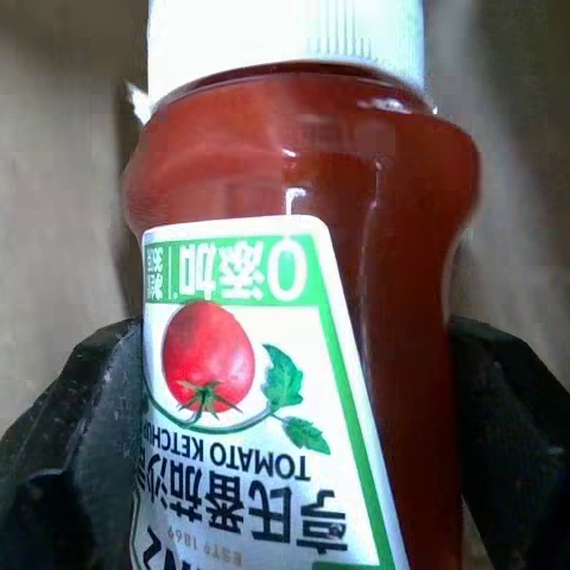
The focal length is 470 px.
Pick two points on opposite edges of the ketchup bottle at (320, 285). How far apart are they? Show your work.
Actual span ≈ 4.9 cm
Edges: (145, 285), (445, 285)
Span in pixels = 445 - 145 = 300 px
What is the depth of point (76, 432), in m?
0.064
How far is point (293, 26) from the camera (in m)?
0.071
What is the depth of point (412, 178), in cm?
6.9
